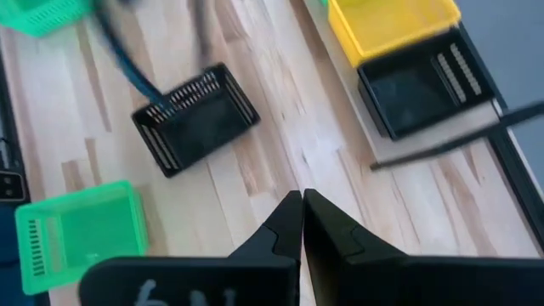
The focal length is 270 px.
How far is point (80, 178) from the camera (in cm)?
42.7
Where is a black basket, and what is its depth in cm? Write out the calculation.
Position in the image: (208, 115)
Opposite edges: (148, 147), (242, 91)
Apparent size = √((242 − 148)² + (147 − 91)²) = 109 px
Physical size ≈ 16.9 cm
Distance from the camera = focal length × physical size ÷ apparent size = 270 × 16.9 ÷ 109 = 41.9 cm
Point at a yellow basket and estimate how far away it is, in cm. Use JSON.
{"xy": [376, 25], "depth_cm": 44.2}
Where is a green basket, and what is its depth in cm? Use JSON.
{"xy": [82, 228], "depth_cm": 40.9}
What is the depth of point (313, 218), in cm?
8.3
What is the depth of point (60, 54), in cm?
46.4
